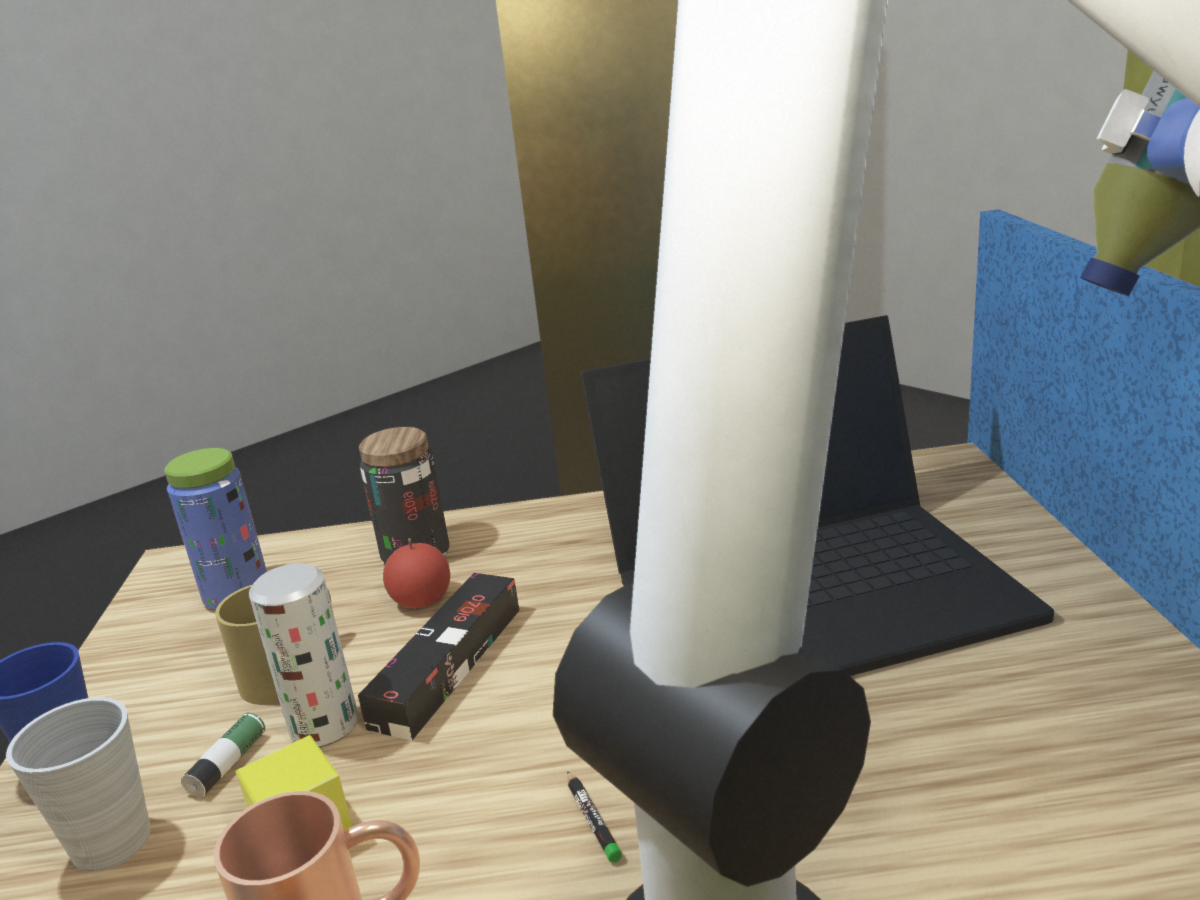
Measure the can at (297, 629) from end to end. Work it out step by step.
Actual size ≈ 14.0 cm
Edges: (281, 566), (326, 745)
Size in pixels = sqrt((326 - 281)^2 + (745 - 566)^2) = 185 px
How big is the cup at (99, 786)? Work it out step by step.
Actual size ≈ 11.0 cm
Edges: (50, 710), (139, 848)
Size in pixels = sqrt((139 - 50)^2 + (848 - 710)^2) = 164 px
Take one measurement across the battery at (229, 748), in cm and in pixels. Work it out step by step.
Actual size ≈ 7.2 cm
Edges: (187, 792), (260, 718)
Size in pixels = sqrt((260 - 187)^2 + (792 - 718)^2) = 104 px
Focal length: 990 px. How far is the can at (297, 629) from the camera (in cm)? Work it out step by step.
Depth = focal length * actual size / size in pixels = 990 * 14.0 / 185 = 74.9 cm
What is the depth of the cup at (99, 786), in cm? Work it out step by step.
Depth = focal length * actual size / size in pixels = 990 * 11.0 / 164 = 66.4 cm
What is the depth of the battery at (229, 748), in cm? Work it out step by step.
Depth = focal length * actual size / size in pixels = 990 * 7.2 / 104 = 68.5 cm
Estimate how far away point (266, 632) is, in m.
0.71
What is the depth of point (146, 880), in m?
0.65
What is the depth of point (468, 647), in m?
0.81
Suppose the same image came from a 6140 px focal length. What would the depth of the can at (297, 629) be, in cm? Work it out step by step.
Depth = focal length * actual size / size in pixels = 6140 * 14.0 / 185 = 464.6 cm
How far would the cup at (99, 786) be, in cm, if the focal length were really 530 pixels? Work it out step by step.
Depth = focal length * actual size / size in pixels = 530 * 11.0 / 164 = 35.5 cm
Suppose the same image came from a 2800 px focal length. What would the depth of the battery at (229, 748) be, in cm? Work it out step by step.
Depth = focal length * actual size / size in pixels = 2800 * 7.2 / 104 = 193.8 cm
